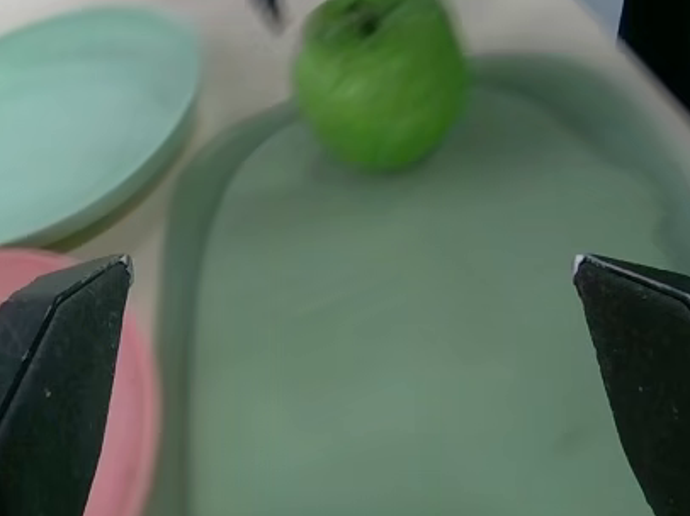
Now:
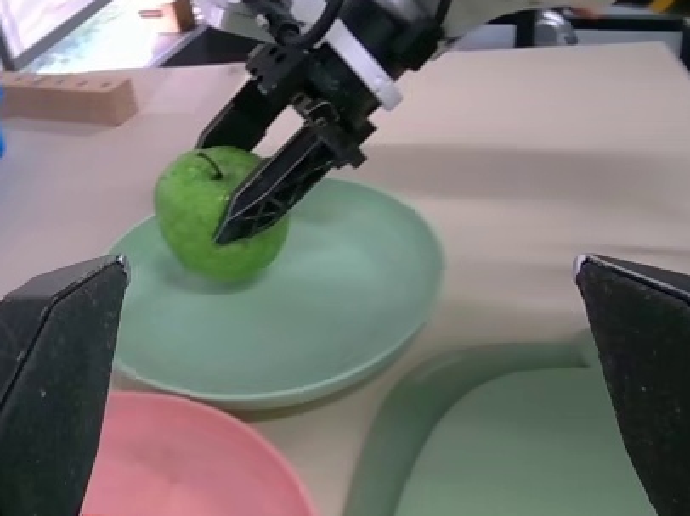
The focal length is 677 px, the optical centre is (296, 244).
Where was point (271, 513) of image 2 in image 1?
hidden
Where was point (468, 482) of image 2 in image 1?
[261, 230]
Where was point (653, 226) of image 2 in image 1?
out of view
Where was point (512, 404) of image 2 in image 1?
[288, 153]
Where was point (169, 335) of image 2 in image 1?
out of view
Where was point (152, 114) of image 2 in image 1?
out of view
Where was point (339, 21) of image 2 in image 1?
out of view
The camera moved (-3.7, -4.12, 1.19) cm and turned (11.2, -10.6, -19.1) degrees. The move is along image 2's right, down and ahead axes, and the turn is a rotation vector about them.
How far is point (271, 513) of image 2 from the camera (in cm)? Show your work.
Same point in image 1: hidden, so can't triangulate
Estimated depth ≈ 25.0 cm
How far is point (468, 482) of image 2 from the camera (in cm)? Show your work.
Same point in image 1: (261, 230)
Lens distortion: small
Without the rotation = (261, 230) rotated by (-11.2, 10.6, 19.1) degrees = (370, 372)
Disparity in y = 372 − 482 = -110 px
Pixels from centre = 372 − 244 = 128 px
Depth = (focal length × move down − pixels from centre × move ahead) ÷ disparity = (677 × (-4.12) − 128 × 1.19) ÷ (-110) = (-2789.24 − 152.32) ÷ (-110) = -2941.56 ÷ (-110) = 26.7 cm
